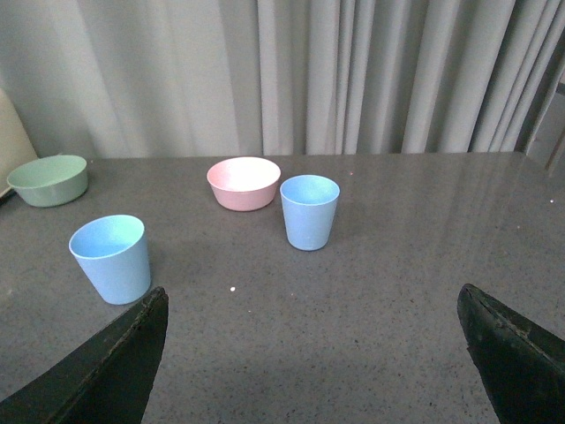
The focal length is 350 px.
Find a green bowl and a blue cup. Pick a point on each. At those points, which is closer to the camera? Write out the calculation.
Green bowl: pixel (59, 183), depth: about 56.1 cm
Blue cup: pixel (309, 196), depth: about 49.2 cm
Depths: 49.2 < 56.1
Closer: blue cup
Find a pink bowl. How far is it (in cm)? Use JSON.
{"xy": [244, 183], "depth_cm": 62.4}
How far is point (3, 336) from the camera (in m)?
0.362
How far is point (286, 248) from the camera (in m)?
0.479
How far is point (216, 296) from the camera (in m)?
0.406
